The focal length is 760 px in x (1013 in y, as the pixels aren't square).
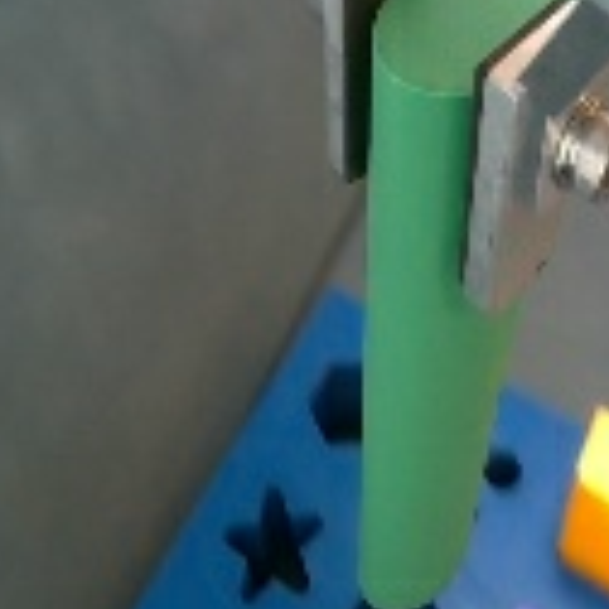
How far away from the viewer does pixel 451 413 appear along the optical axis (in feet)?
0.557

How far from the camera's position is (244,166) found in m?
0.468

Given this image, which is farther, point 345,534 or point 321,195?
point 321,195

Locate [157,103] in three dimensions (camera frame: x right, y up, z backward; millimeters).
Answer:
(-81, 84, -438)

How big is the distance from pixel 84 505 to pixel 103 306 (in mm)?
76

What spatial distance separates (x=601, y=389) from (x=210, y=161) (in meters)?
0.252

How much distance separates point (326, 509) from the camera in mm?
359

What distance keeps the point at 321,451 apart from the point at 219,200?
0.139 m

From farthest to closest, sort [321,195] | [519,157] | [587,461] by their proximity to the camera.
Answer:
[321,195] → [587,461] → [519,157]

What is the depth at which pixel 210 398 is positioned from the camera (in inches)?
16.86

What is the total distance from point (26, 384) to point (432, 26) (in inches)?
11.51

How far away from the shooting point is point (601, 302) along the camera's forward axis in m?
0.467

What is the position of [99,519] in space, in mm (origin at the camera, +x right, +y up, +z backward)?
(-100, -80, -380)

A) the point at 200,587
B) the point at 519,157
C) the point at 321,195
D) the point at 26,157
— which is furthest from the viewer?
the point at 321,195

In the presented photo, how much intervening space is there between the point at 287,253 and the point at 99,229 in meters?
0.120

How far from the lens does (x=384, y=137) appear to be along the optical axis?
130mm

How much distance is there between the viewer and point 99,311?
0.398 meters

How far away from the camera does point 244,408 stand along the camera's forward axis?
1.445ft

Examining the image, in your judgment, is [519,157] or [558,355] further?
[558,355]

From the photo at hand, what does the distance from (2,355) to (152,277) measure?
8.3cm

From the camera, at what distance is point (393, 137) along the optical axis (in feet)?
0.418

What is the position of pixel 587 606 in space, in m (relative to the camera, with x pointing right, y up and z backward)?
(0.126, -0.101, -0.321)

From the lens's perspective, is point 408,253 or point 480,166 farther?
point 408,253
